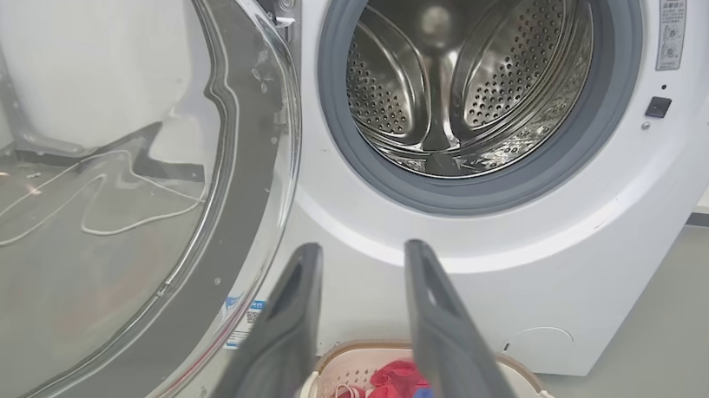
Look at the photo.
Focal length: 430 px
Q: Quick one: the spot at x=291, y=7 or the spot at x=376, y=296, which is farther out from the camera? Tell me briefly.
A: That's the spot at x=376, y=296.
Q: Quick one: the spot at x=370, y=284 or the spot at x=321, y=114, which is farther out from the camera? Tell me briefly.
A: That's the spot at x=370, y=284.
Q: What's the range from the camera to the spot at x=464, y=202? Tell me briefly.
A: 53.7 cm, roughly.
